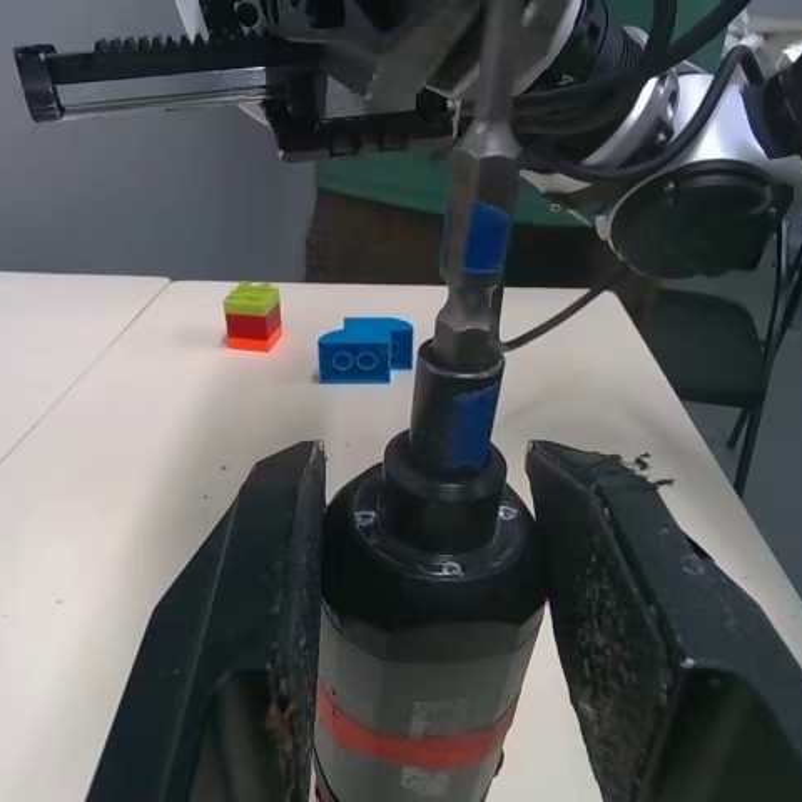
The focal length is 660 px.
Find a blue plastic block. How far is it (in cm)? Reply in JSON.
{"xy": [356, 355], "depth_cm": 42.0}
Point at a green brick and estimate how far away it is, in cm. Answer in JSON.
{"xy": [251, 299], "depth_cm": 46.2}
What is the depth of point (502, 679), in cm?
8.4
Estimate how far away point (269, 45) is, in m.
0.13
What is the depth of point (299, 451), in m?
0.08
